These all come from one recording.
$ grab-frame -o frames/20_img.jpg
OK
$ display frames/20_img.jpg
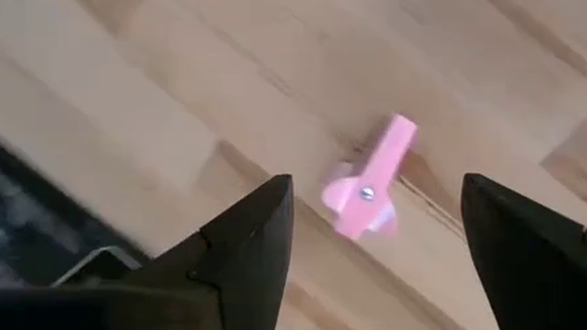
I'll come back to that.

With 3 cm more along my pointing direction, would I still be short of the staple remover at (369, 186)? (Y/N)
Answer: Y
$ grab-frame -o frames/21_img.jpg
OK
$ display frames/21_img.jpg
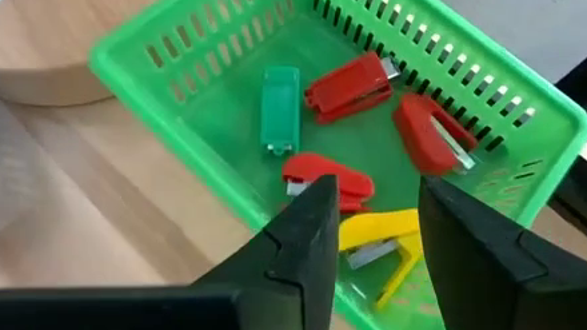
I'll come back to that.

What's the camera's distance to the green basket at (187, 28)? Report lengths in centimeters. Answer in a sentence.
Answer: From the viewpoint of this photo, the green basket at (187, 28) is 17.2 cm away.
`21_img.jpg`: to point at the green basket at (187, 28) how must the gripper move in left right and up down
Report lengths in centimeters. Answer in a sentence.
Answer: Before approaching the green basket at (187, 28), the arm must first move 7.2 cm left and 2.8 cm up.
